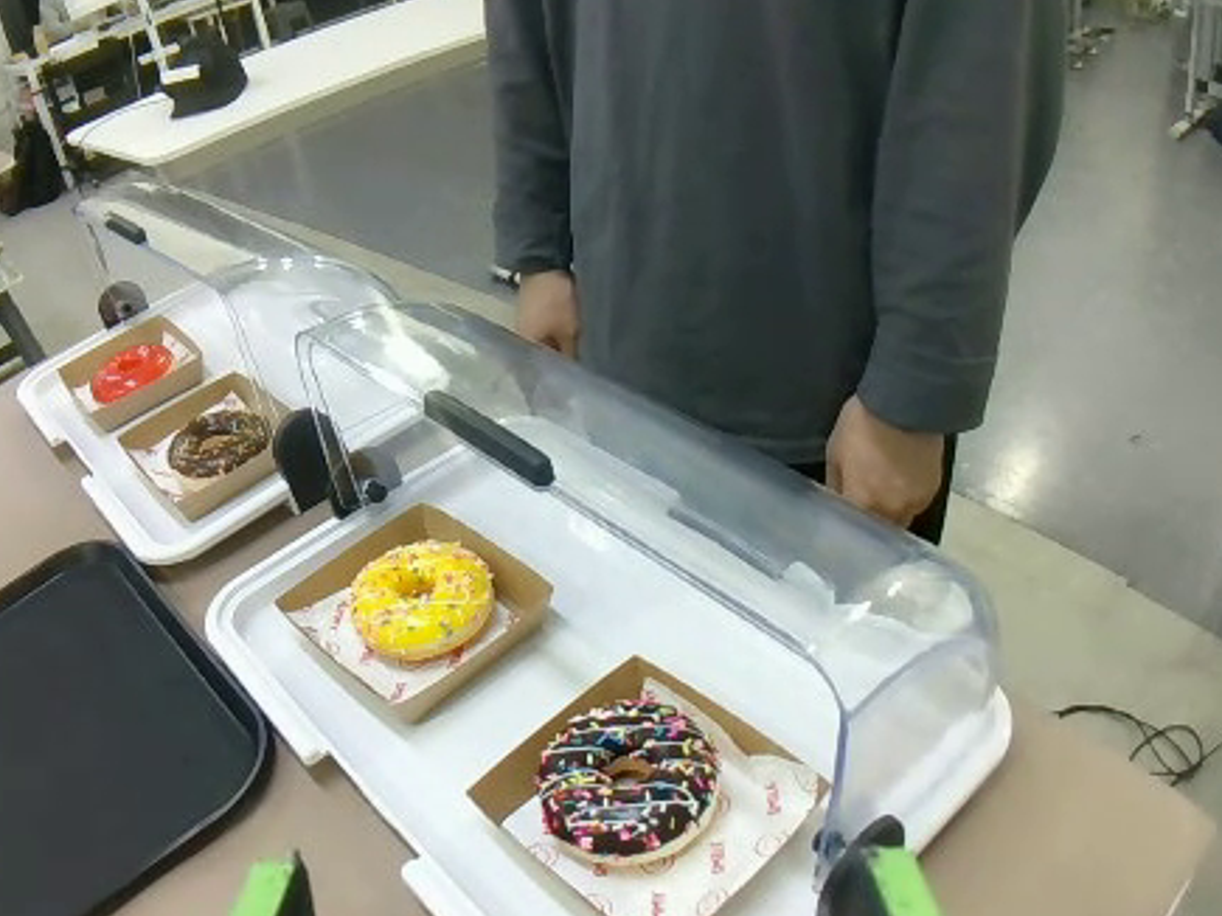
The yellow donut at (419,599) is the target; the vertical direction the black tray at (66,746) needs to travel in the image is up.
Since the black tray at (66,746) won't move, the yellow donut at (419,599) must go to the left in the image to meet it.
